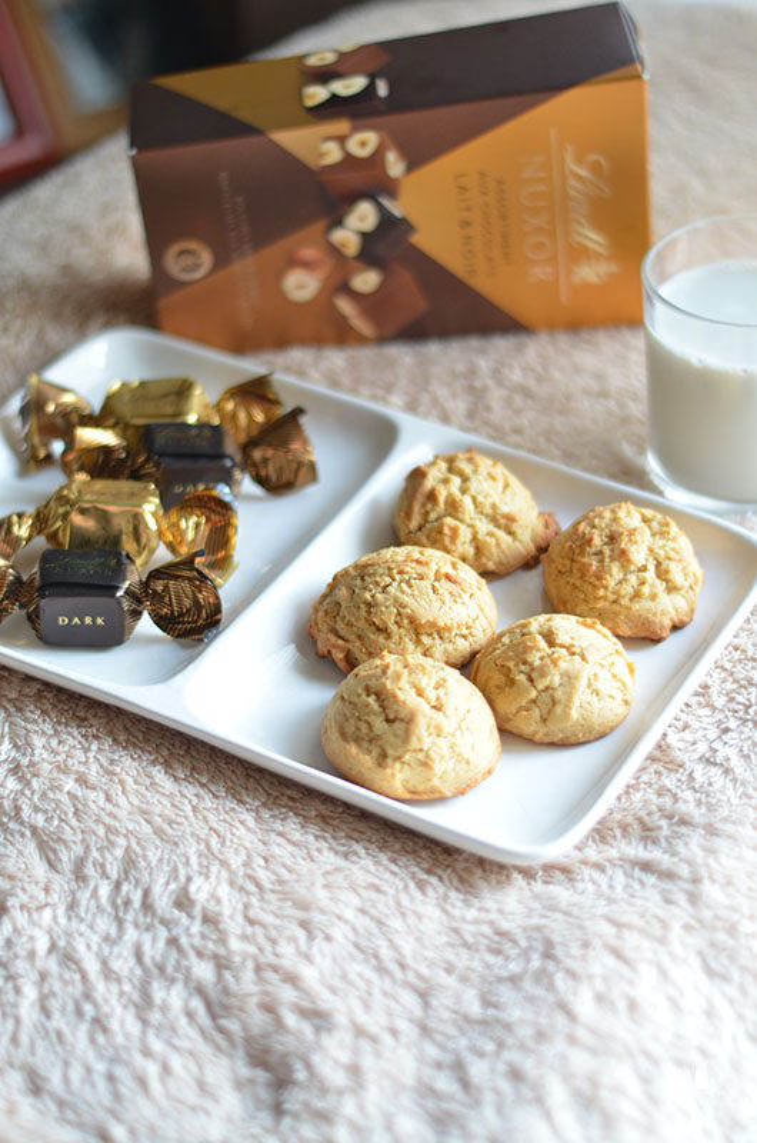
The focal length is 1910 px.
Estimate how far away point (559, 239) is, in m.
0.583
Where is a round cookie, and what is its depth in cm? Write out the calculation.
Position in the image: (403, 609)
Opposite edges: (312, 615), (494, 602)
Size in pixels = √((494 − 312)² + (615 − 602)²) = 182 px
Real size ≈ 4.6 cm
Distance = focal length × real size / size in pixels = 1910 × 4.6 / 182 = 48.3 cm
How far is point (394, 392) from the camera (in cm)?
59.1
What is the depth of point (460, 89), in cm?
55.8
